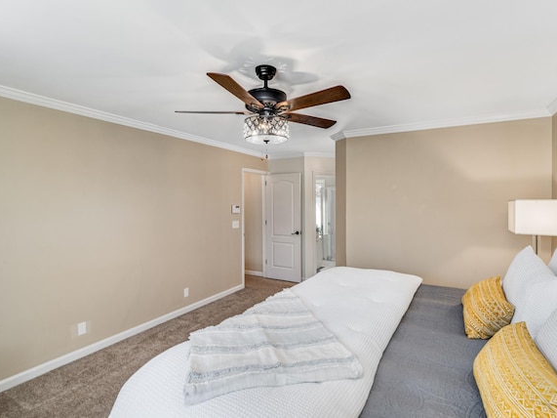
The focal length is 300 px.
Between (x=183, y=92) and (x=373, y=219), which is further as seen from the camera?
(x=373, y=219)

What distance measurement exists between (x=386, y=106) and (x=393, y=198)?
123 centimetres

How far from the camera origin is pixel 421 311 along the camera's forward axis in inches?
79.8

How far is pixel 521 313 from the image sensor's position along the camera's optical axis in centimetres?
141

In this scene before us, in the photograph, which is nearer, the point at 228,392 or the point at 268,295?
the point at 228,392

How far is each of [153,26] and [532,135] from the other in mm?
3544

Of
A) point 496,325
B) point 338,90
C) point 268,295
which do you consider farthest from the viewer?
point 268,295

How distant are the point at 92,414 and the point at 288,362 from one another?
71.3 inches

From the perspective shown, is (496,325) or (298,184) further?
(298,184)

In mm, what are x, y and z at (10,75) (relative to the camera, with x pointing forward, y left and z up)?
(2280, 1926, 959)

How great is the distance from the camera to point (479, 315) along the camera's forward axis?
5.27 ft

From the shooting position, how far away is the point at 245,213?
6.06m

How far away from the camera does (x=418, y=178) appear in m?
3.55

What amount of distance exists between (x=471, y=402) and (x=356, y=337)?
525 mm

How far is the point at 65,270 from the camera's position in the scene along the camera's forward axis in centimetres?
290

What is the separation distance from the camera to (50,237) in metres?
2.79

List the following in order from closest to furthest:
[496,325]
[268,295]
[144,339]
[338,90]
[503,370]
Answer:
[503,370], [496,325], [338,90], [144,339], [268,295]

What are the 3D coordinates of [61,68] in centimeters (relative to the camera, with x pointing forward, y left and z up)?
(215, 148, 96)

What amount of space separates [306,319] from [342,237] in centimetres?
253

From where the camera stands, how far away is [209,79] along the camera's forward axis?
7.46 feet

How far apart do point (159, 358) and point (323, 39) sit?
1.85 metres

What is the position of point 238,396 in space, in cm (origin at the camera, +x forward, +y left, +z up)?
(108, 14, -66)

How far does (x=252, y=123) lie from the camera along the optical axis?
216cm
